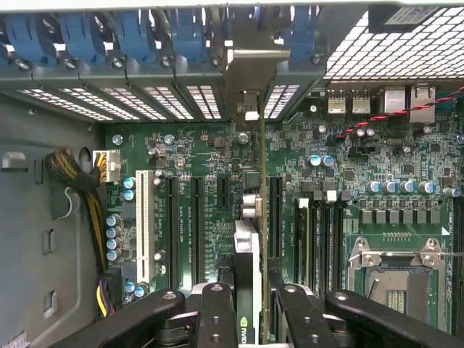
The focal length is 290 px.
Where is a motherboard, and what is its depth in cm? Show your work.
Position in the image: (359, 215)
Edges: (107, 208), (455, 217)
Size in pixels = sqrt((455 - 107)^2 + (217 - 208)^2) = 348 px
Real size: about 27.6 cm
Distance from the camera = focal length * real size / size in pixels = 290 * 27.6 / 348 = 23.0 cm
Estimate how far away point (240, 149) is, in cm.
22.6
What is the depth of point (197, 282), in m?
0.23
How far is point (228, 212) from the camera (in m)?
0.23
